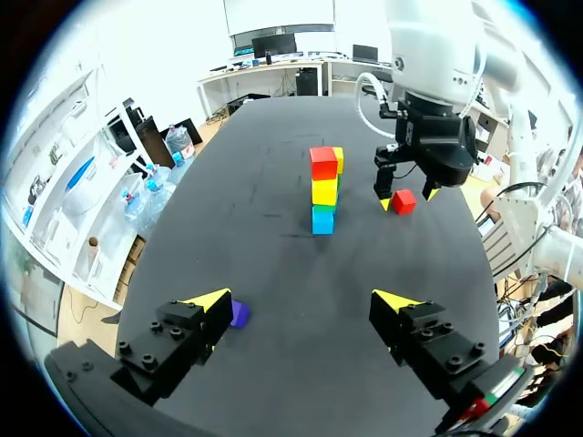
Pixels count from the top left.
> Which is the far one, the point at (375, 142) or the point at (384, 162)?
The point at (375, 142)
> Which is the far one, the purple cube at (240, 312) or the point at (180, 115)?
The point at (180, 115)
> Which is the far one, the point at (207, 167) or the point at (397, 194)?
The point at (207, 167)
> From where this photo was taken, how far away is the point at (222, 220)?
About 0.320 meters
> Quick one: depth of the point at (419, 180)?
About 0.351 meters
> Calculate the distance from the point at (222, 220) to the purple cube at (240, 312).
About 0.174 meters
